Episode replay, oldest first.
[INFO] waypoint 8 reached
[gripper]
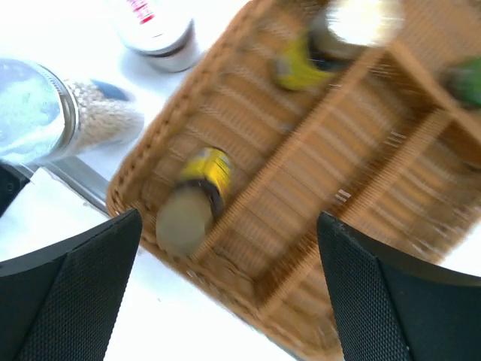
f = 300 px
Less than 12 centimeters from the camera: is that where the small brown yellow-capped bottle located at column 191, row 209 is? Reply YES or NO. NO.
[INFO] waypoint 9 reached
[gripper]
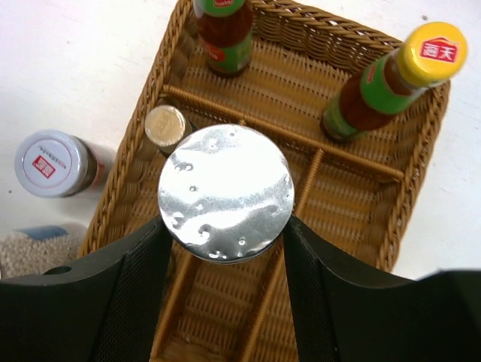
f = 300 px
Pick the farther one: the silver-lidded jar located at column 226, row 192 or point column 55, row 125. Point column 55, row 125 is the farther one.
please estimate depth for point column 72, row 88 The camera is 36 centimeters from point column 72, row 88.
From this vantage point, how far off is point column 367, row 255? Looks like 31 centimeters.
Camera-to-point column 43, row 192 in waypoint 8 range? That's 32 centimeters.
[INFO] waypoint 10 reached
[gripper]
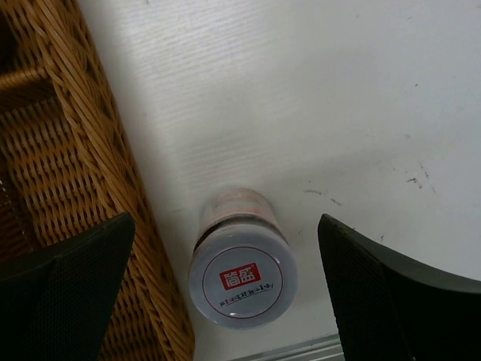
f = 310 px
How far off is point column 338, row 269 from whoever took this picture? The camera is 12 centimeters from point column 338, row 269.
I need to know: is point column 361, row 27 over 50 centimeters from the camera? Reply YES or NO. NO.
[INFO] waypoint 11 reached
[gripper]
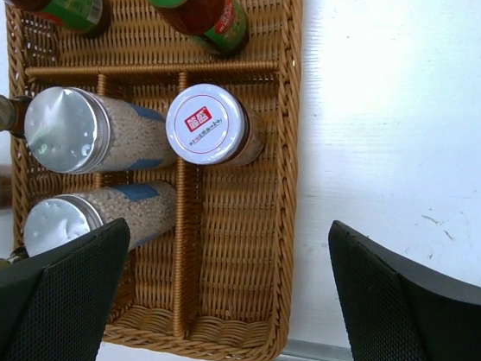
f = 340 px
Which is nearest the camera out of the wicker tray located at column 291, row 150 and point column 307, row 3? Going with the wicker tray located at column 291, row 150.
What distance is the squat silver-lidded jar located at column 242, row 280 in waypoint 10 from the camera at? That's 17 centimeters.
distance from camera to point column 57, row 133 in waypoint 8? Approximately 16 centimeters.
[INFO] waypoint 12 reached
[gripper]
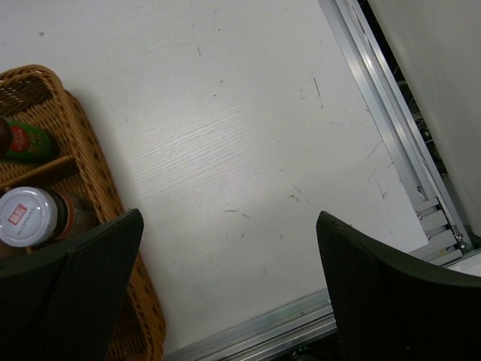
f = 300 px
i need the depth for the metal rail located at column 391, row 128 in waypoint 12 The camera is 41 centimeters from the metal rail located at column 391, row 128 in waypoint 12.
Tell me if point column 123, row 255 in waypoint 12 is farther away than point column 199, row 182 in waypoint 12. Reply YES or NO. NO.
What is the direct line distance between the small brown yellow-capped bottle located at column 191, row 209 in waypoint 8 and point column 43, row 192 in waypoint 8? About 22 centimeters apart.
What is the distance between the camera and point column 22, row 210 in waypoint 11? The camera is 36 centimeters from point column 22, row 210 in waypoint 11.
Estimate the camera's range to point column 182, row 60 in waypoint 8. About 26 centimeters.
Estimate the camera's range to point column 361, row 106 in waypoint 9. Its depth is about 23 centimeters.
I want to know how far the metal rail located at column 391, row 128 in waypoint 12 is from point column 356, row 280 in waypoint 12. Estimated: 37 centimeters.
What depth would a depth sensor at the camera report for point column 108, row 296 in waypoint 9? Around 8 centimeters.
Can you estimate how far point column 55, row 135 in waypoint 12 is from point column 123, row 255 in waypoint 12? I'd say 35 centimeters.
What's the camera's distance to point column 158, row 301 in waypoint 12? I'd say 38 centimeters.
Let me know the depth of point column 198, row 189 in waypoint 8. Around 21 centimeters.
